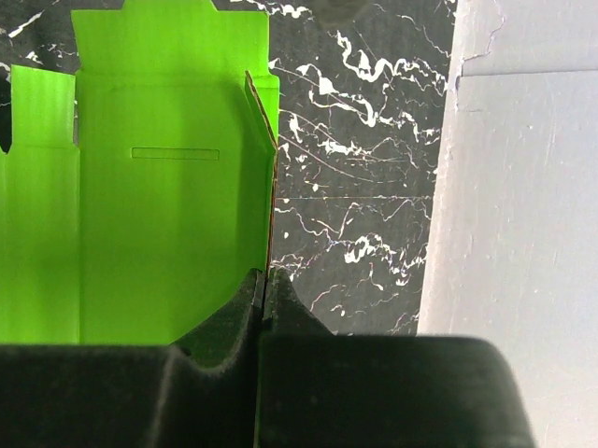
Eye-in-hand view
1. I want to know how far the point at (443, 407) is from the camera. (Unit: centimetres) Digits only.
3.0
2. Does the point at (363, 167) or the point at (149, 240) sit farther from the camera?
point at (363, 167)
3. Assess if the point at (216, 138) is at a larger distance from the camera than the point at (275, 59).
no
